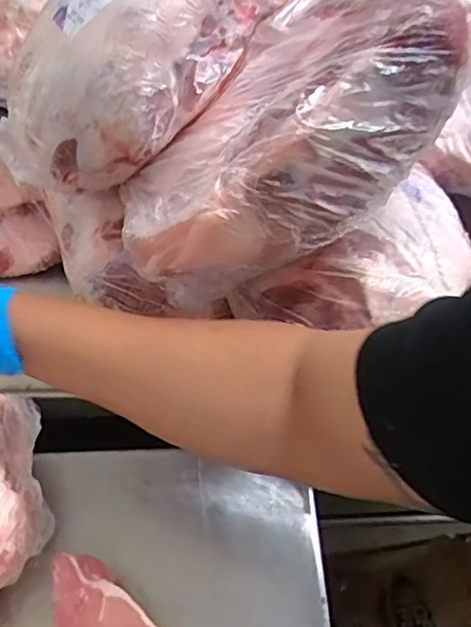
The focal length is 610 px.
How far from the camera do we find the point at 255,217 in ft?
1.458

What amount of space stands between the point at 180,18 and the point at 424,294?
296mm

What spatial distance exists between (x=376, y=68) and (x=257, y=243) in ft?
0.479

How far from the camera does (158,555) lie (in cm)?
56.0

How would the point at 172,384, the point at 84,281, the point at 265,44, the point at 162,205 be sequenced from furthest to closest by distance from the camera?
the point at 84,281
the point at 265,44
the point at 162,205
the point at 172,384

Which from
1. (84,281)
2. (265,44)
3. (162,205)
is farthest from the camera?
(84,281)

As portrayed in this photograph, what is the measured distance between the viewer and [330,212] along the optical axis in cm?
46.8

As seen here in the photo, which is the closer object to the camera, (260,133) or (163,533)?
(260,133)

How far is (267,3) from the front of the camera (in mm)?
532

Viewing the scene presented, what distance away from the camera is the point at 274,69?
19.43 inches

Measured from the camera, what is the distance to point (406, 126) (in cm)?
45.8

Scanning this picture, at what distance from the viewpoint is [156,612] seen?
533mm

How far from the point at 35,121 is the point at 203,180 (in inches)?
6.01

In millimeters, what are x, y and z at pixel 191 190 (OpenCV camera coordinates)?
(-34, -93, 459)

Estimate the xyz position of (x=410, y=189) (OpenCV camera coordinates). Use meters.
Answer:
(0.164, -0.118, 0.593)

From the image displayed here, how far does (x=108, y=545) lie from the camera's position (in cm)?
56.8

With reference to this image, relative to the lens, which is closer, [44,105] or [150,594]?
[44,105]

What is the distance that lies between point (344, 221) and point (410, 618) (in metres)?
1.055

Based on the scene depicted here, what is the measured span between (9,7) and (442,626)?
1.289m

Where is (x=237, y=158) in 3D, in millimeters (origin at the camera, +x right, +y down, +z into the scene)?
(1, -113, 445)

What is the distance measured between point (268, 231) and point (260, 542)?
11.51 inches

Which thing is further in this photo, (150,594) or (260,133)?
(150,594)

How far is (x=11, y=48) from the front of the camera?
1.992 ft
